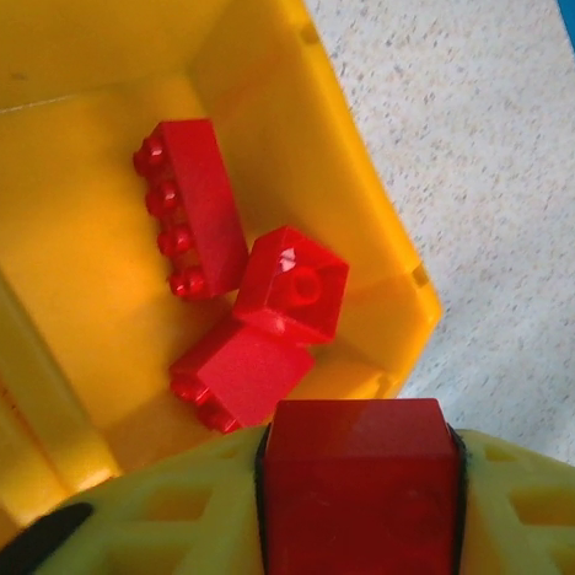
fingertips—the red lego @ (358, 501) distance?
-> 1.4 centimetres
